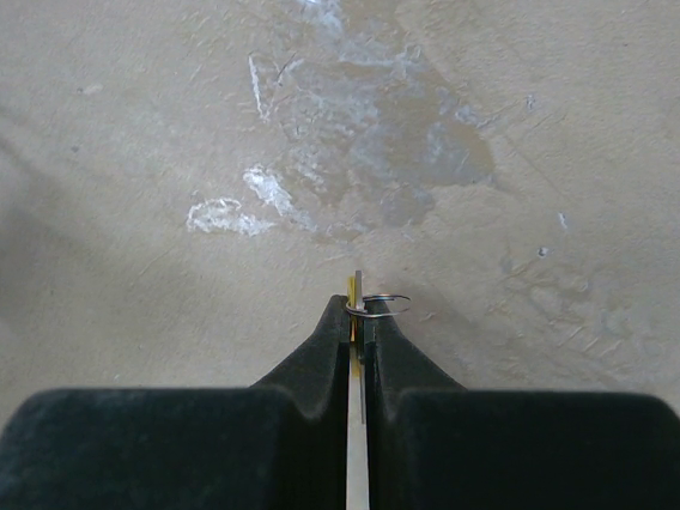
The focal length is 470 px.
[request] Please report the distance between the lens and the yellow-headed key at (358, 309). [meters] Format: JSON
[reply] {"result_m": 0.128}
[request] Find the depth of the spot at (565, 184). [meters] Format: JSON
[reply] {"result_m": 0.166}
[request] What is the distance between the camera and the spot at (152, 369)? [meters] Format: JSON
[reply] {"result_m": 0.188}
